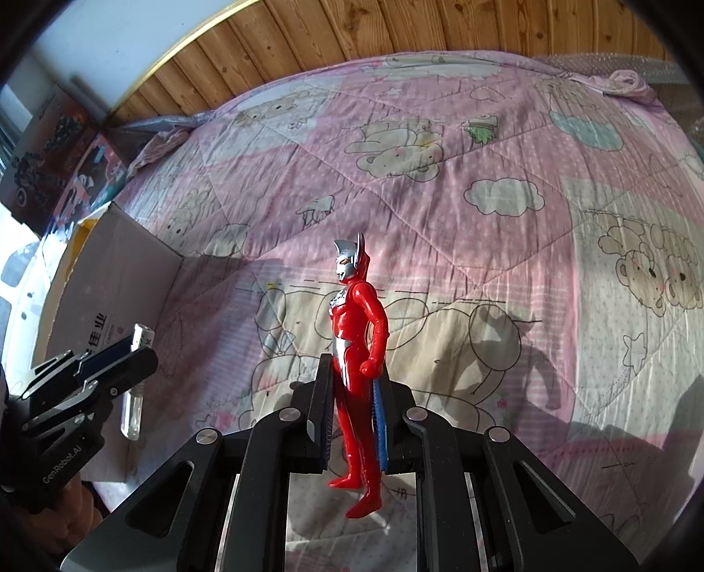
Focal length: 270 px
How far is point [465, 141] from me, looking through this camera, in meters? Its depth is about 0.216m.
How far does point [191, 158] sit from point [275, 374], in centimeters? Straight line: 47.6cm.
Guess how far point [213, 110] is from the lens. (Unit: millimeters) 495mm, roughly.
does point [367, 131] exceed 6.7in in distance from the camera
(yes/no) Yes
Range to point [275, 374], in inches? The depth is 7.2in.
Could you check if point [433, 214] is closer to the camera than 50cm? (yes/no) Yes
